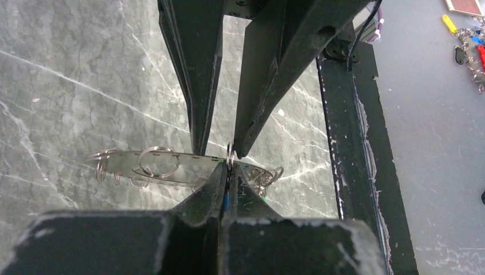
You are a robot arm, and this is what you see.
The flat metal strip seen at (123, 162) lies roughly 0.152 m from the fingertips.
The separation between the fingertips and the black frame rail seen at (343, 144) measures 0.263 m.
